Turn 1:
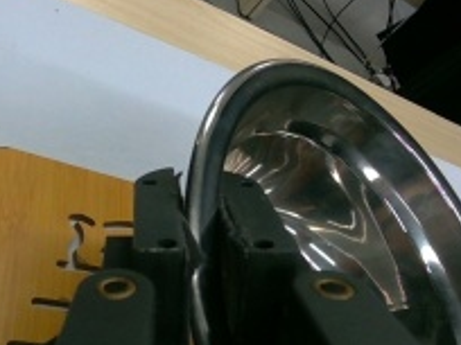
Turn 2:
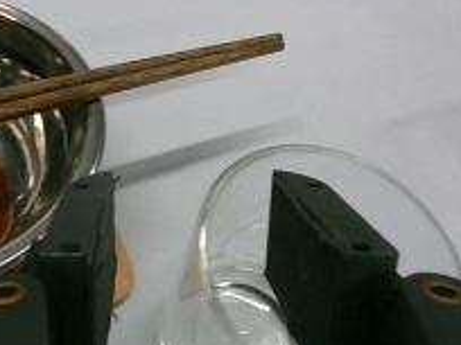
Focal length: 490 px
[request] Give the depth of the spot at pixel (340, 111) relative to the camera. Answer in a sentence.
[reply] From the lens, the spot at pixel (340, 111) is about 29.2cm away.
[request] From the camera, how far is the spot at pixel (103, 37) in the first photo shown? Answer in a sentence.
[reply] From the lens, the spot at pixel (103, 37) in the first photo shown is about 24.7cm away.
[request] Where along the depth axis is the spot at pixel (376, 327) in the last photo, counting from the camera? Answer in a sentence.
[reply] The distance from the camera to the spot at pixel (376, 327) in the last photo is 7.9cm.
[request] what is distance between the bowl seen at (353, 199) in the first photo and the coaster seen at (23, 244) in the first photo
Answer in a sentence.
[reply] The actual distance between the bowl seen at (353, 199) in the first photo and the coaster seen at (23, 244) in the first photo is close to 11.4cm.
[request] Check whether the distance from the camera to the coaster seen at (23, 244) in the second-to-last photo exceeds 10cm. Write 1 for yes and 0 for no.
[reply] 1
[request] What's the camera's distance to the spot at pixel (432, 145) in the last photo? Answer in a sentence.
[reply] The camera sees the spot at pixel (432, 145) in the last photo at a depth of 29.8cm.
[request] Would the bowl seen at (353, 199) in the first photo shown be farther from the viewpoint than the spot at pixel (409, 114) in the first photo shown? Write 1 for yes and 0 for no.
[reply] 0
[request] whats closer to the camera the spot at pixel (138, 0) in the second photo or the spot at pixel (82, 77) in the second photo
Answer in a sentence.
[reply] Comparing how far the spot at pixel (138, 0) in the second photo and the spot at pixel (82, 77) in the second photo are from the camera, the nearer is the spot at pixel (82, 77) in the second photo.
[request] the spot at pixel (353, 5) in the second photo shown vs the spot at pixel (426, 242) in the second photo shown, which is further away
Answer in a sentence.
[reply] Between the spot at pixel (426, 242) in the second photo shown and the spot at pixel (353, 5) in the second photo shown, the one that lies farther from the camera is the spot at pixel (353, 5) in the second photo shown.
